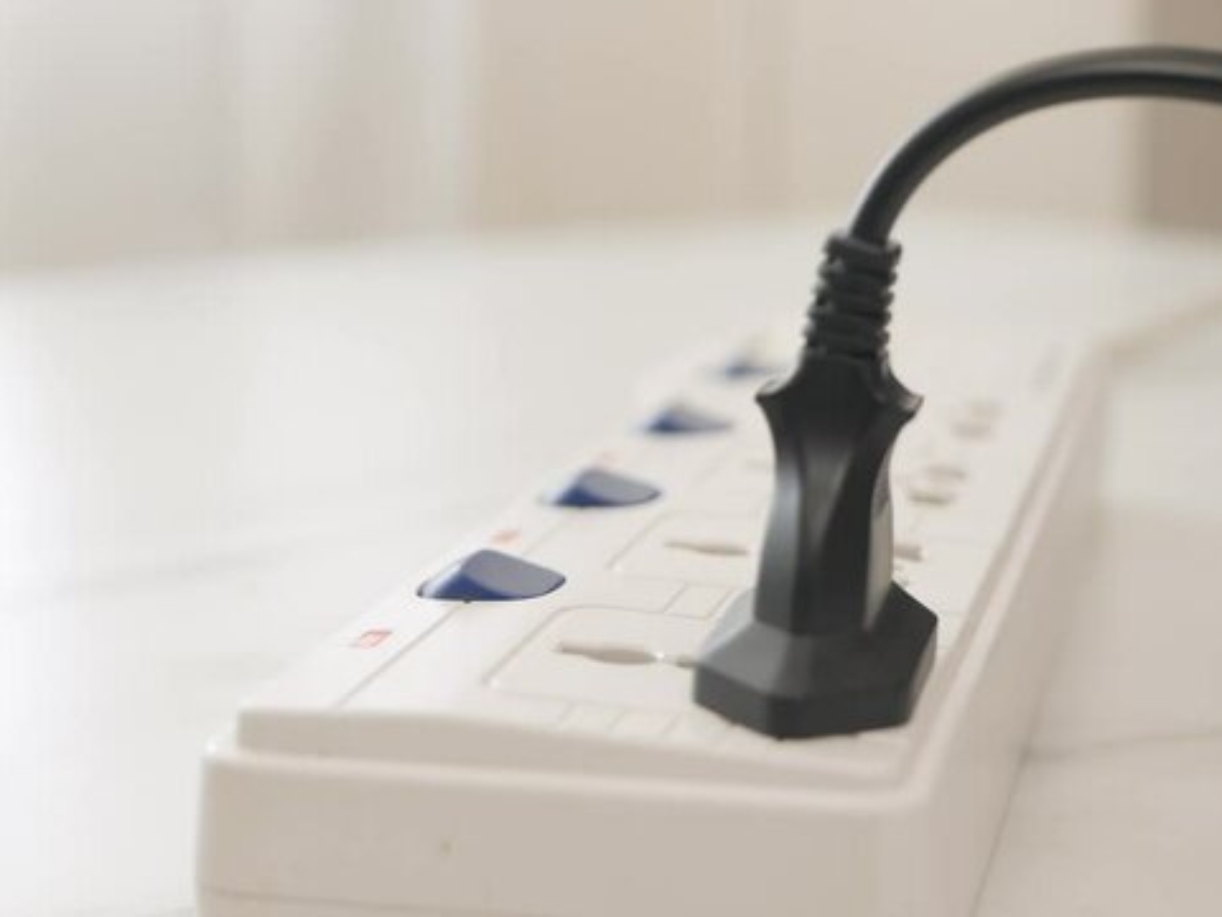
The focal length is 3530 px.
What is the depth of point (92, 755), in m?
0.621
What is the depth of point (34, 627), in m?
0.712
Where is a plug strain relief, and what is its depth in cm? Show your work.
Position in the image: (854, 299)
Endpoints: (843, 355), (861, 240)
Size in the image = √((861 − 843)² + (355 − 240)²) = 116 px
Actual size ≈ 1.7 cm
Distance from the camera = focal length × actual size ÷ size in the image = 3530 × 1.7 ÷ 116 = 51.7 cm
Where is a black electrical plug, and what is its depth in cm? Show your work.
Position in the image: (828, 531)
Endpoints: (808, 734), (859, 245)
Size in the image = √((859 − 808)² + (734 − 245)²) = 492 px
Actual size ≈ 7.1 cm
Distance from the camera = focal length × actual size ÷ size in the image = 3530 × 7.1 ÷ 492 = 50.9 cm
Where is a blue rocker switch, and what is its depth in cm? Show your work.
Position in the image: (490, 579)
Endpoints: (418, 587), (561, 576)
Size in the image = √((561 − 418)² + (587 − 576)²) = 143 px
Actual size ≈ 2.3 cm
Distance from the camera = focal length × actual size ÷ size in the image = 3530 × 2.3 ÷ 143 = 56.8 cm
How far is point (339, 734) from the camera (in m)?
0.496
